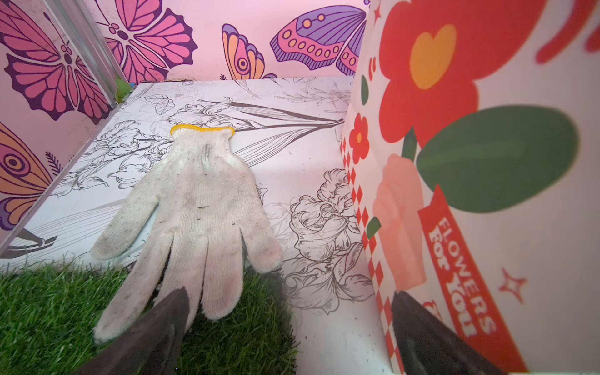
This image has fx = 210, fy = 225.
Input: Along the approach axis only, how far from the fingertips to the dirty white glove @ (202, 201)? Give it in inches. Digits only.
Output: 4.5
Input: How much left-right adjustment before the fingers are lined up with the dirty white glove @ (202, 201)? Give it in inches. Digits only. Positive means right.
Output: -3.2
